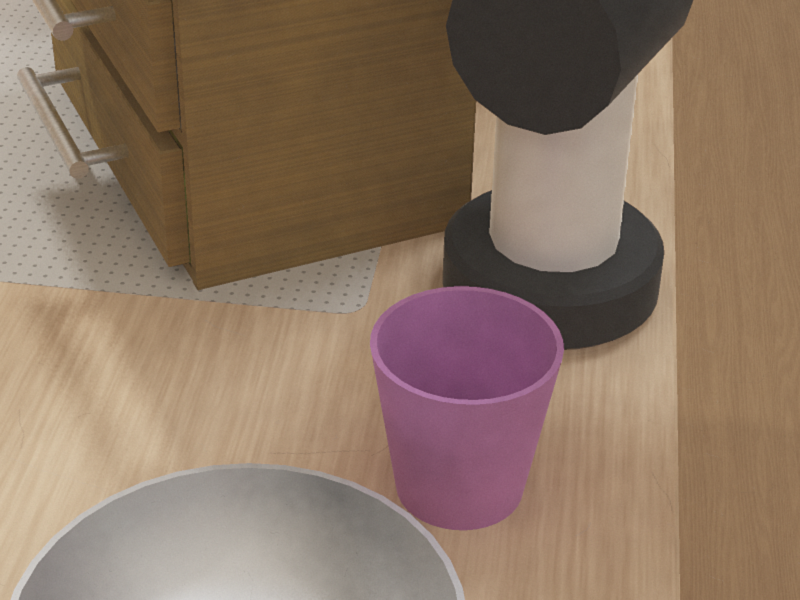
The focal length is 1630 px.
The cup at (458, 439) is approximately 8 centimeters in width.
The longest side of the cup at (458, 439) is approximately 11 centimeters.
By my estimate, the cup at (458, 439) is 70 centimeters from the camera.
